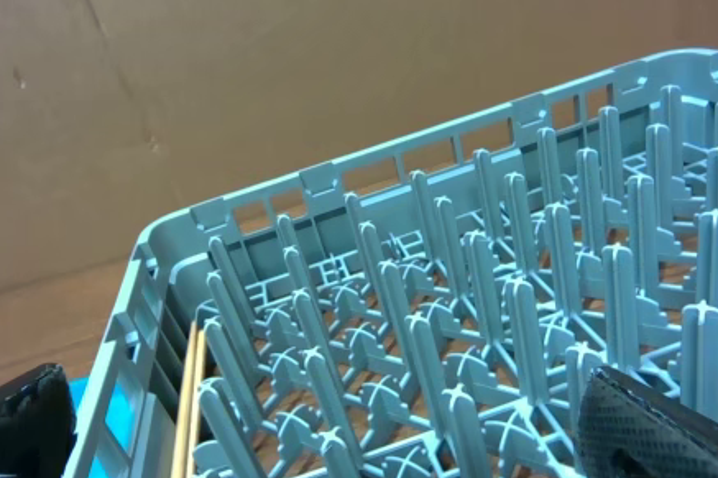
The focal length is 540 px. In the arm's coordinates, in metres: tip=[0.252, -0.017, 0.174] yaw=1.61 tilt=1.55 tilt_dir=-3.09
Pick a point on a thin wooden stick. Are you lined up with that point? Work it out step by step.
Thin wooden stick: at (199, 367)
Where the gripper would land if it went straight down: below the picture
Offset right in the picture ≈ -0.130 m
Offset up in the picture ≈ 0.197 m
Picture right, in the arm's axes = (cos(yaw), sin(yaw)) = (cos(1.61), sin(1.61)) = (-0.039, 0.999)
Picture up, in the arm's axes = (-sin(yaw), cos(yaw)) = (-0.999, -0.039)
Move = offset right · picture right + offset up · picture up = -0.130 · (-0.039, 0.999) + 0.197 · (-0.999, -0.039) = (-0.192, -0.138) m
New position = tip + move = (0.252, -0.017) + (-0.192, -0.138) = (0.060, -0.155) m
Length of the move = √((-0.192)² + (-0.138)²) = 0.236 m
Lined up (within 0.02 m)? 0.236 ≥ 0.02, so no
